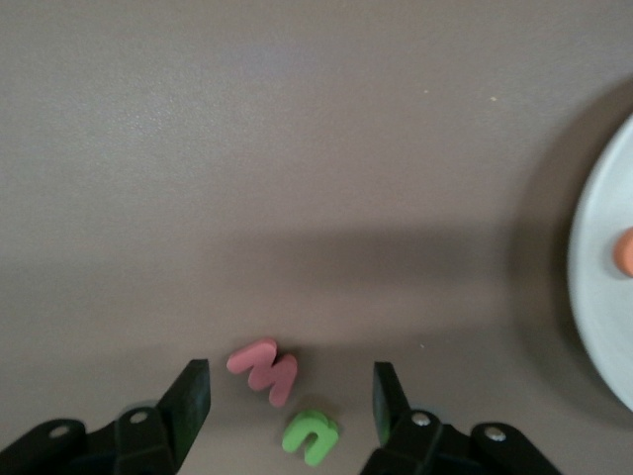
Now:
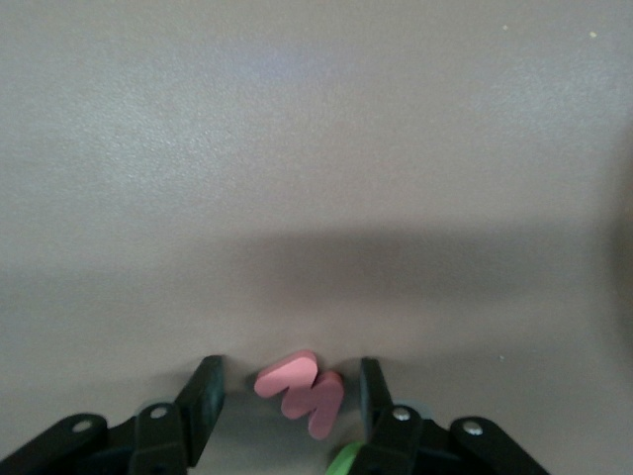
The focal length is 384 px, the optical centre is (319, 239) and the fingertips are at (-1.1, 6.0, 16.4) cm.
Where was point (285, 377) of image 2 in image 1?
[251, 358]
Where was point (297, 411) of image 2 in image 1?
[260, 384]
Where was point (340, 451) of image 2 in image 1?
[295, 417]
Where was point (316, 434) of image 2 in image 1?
[275, 403]
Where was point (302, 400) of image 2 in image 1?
[264, 376]
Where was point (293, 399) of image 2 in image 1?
[257, 375]
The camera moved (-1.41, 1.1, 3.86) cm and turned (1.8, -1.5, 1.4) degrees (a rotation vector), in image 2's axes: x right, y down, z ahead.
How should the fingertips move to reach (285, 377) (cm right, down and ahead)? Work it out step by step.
Match in image 1: (251, 358)
Lens distortion: small
With the camera's turn undone = (251, 358) rotated by (-1.8, 1.5, -1.4) degrees = (264, 372)
Parallax in x = 264 - 285 = -21 px
Pixels from centre = 264 - 319 = -55 px
Depth = (focal length * move right - pixels from centre * move ahead) / parallax = (384 * (-1.41) - (-55) * 3.86) / (-21) = (-541.44 - (-212.3)) / (-21) = -329.14 / (-21) = 15.7 cm
Right of the camera = (x - centre x) * depth / focal length = (285 - 319) * 15.7 / 384 = -1.4 cm
Down from the camera = (y - centre y) * depth / focal length = (377 - 239) * 15.7 / 384 = 5.6 cm
From the fingertips = (right, down, depth) - fingertips = (-1.4, 5.6, 15.7) - (-1.1, 6.0, 16.4) = (-0.3, -0.4, -0.7) cm
Between the fingers? yes
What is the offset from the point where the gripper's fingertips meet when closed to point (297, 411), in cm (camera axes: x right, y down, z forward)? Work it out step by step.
Match in image 1: (260, 384)
Lens distortion: small
With the camera's turn undone = (260, 384) rotated by (-1.8, 1.5, -1.4) degrees = (273, 399)
Parallax in x = 273 - 297 = -24 px
Pixels from centre = 273 - 319 = -46 px
Depth = (focal length * move right - pixels from centre * move ahead) / parallax = (384 * (-1.41) - (-46) * 3.86) / (-24) = (-541.44 - (-177.56)) / (-24) = -363.88 / (-24) = 15.2 cm
Right of the camera = (x - centre x) * depth / focal length = (297 - 319) * 15.2 / 384 = -0.9 cm
Down from the camera = (y - centre y) * depth / focal length = (411 - 239) * 15.2 / 384 = 6.8 cm
From the fingertips = (right, down, depth) - fingertips = (-0.9, 6.8, 15.2) - (-1.1, 6.0, 16.4) = (0.2, 0.8, -1.2) cm
Between the fingers? yes
